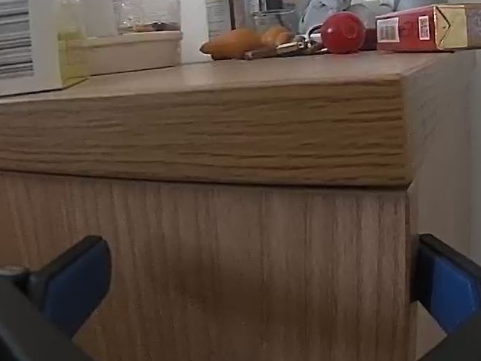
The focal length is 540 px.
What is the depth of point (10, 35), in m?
0.179
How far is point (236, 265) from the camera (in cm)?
14.4
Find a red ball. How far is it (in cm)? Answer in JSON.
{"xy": [345, 34], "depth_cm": 35.0}
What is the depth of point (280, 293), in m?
0.140
